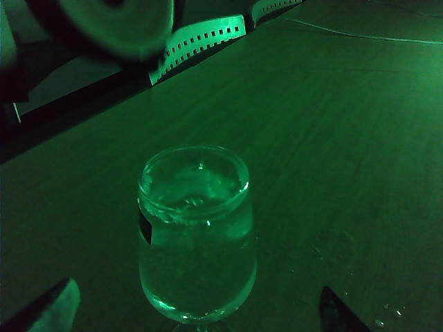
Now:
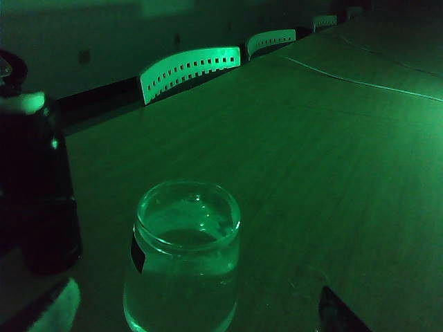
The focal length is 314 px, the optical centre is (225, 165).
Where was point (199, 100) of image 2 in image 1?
[206, 75]
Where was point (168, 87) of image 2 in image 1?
[173, 65]
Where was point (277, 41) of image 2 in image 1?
[283, 4]
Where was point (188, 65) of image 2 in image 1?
[192, 40]
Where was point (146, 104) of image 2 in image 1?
[153, 84]
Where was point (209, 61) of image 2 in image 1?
[213, 33]
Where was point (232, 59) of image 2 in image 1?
[236, 29]
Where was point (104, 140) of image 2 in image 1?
[114, 124]
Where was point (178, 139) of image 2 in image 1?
[188, 116]
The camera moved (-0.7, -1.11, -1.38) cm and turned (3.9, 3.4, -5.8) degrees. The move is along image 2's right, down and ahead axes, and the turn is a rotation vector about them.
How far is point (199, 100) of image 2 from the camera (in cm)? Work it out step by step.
Match in image 1: (206, 75)
Lens distortion: small
Corrected for the turn = (206, 75) rotated by (-3.9, -3.4, 5.8) degrees = (196, 95)
Disparity in y = 95 - 100 = -5 px, too small to triangulate
Depth ~ 88.1 cm
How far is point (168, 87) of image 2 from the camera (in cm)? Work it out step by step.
Match in image 1: (173, 65)
Lens distortion: small
Corrected for the turn = (173, 65) rotated by (-3.9, -3.4, 5.8) degrees = (164, 82)
Disparity in y = 82 - 87 = -5 px, too small to triangulate
Depth ~ 93.8 cm
